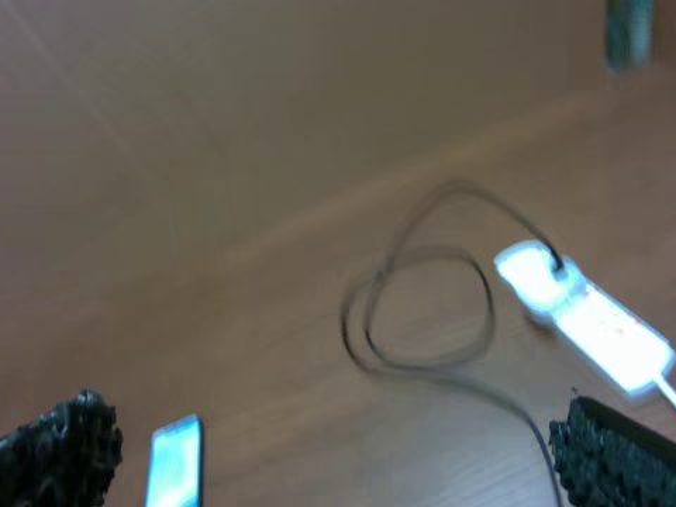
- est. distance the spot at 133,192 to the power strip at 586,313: 71.9 cm
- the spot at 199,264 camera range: 88.0 cm
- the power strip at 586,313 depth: 48.3 cm
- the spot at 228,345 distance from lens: 69.8 cm
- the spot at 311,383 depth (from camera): 59.2 cm
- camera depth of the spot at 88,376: 78.1 cm
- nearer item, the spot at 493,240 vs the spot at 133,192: the spot at 493,240
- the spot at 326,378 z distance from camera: 58.8 cm
